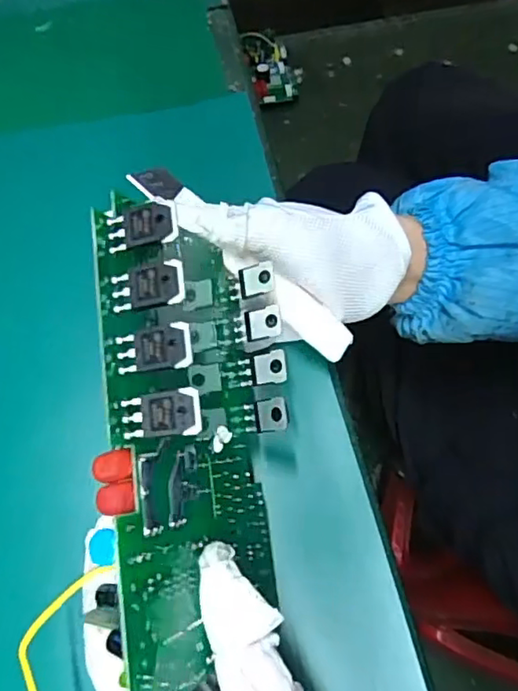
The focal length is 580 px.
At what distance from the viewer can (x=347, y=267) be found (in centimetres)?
31.1

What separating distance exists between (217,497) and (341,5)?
1139mm

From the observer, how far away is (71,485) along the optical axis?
301mm

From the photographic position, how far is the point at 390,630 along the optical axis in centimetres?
28.9

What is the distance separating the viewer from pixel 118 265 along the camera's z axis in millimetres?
207

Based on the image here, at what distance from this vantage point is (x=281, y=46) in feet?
3.531

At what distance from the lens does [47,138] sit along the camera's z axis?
390mm

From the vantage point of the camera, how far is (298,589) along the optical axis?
30.2 cm

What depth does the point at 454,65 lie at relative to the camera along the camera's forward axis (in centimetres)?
110.3

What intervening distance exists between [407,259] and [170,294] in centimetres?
16.7

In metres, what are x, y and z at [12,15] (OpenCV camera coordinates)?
(-0.205, -0.272, 0.451)

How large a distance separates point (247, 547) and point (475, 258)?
0.195 meters

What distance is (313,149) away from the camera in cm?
103.9

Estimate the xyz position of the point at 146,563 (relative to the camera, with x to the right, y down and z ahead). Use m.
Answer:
(-0.039, 0.072, 0.193)

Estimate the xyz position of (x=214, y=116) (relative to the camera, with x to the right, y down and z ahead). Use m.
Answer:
(-0.034, -0.163, 0.406)

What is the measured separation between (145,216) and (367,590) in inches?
8.44
